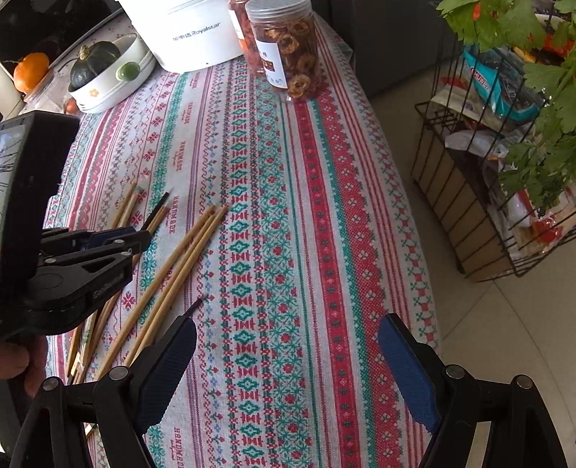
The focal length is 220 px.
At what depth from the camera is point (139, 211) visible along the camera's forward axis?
0.25 metres

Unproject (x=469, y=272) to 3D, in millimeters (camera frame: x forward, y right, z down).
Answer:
(424, 355, 60)

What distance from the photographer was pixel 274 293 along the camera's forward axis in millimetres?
196

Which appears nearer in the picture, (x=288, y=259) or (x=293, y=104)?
(x=288, y=259)

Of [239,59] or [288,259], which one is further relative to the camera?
[239,59]

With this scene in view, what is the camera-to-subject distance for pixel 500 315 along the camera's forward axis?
43.5 cm

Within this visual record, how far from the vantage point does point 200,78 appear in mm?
313

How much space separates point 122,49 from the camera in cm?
28.8

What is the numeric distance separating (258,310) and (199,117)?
0.24 m

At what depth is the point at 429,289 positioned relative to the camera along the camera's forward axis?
179 millimetres

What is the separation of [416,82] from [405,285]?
29.76 inches

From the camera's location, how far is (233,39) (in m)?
0.27

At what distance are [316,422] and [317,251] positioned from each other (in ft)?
0.43

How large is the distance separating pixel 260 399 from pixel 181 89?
15.36 inches

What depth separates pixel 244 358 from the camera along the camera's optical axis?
0.18 m

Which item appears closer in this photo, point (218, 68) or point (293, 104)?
point (293, 104)

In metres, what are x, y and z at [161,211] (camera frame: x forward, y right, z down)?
(0.239, -0.128, -0.030)
